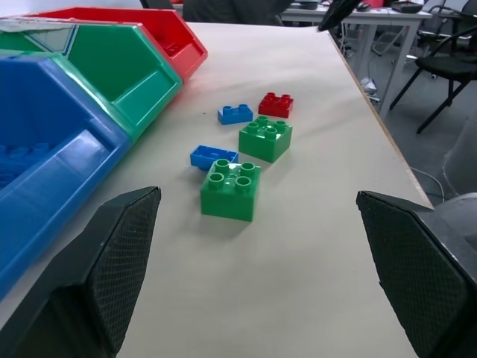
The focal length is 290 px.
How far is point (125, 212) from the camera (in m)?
0.073
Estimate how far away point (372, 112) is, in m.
0.322
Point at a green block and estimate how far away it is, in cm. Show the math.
Pixel: (229, 190)
Opposite edges: (203, 184), (257, 193)
Apparent size = sqrt((257 - 203)^2 + (193 - 184)^2) = 55 px
Actual size ≈ 3.4 cm
Depth = focal length * actual size / apparent size = 290 * 3.4 / 55 = 17.9 cm
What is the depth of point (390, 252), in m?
0.080
